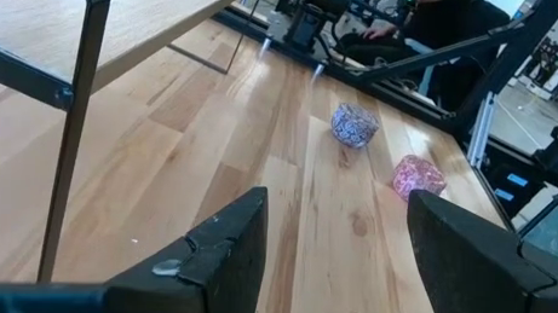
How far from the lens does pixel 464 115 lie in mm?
736

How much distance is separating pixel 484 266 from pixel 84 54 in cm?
12.5

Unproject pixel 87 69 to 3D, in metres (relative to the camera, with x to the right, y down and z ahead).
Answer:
(-0.063, -0.029, 0.132)

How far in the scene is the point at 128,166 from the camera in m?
0.328

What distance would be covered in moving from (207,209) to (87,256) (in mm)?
98

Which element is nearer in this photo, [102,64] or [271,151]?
[102,64]

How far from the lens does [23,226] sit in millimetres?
250

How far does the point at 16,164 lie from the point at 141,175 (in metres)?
0.083

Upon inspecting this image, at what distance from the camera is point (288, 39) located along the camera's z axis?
0.713 meters

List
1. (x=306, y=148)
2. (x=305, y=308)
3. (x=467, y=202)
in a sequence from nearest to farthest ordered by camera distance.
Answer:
1. (x=305, y=308)
2. (x=306, y=148)
3. (x=467, y=202)

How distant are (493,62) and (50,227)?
0.744m

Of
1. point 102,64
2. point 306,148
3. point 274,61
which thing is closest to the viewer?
point 102,64

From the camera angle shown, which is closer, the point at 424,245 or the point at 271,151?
the point at 424,245

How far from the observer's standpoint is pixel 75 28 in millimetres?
165

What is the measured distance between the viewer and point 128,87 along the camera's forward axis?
0.416m

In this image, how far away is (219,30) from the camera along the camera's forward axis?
66.5cm

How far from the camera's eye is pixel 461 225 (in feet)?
0.259

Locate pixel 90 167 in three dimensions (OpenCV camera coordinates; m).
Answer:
(-0.144, 0.008, 0.310)

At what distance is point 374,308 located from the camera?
1.042 feet

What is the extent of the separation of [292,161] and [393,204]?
0.133 metres

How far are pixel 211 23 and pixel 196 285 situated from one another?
67.0 centimetres

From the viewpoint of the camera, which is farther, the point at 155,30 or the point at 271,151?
the point at 271,151

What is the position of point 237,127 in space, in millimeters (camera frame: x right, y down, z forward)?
(-46, -33, 446)
